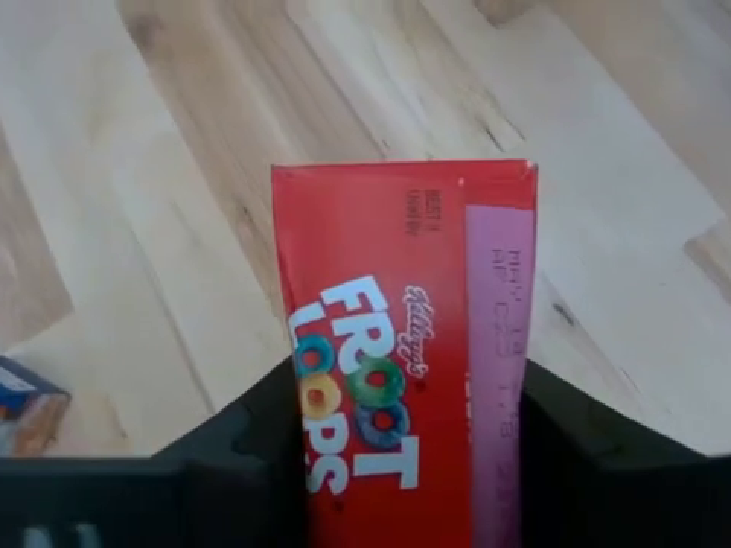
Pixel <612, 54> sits 0.22 meters from the camera.
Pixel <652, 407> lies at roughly 0.19 meters from the camera.
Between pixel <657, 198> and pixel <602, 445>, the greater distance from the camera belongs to pixel <657, 198>.
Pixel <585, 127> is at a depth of 0.21 meters.
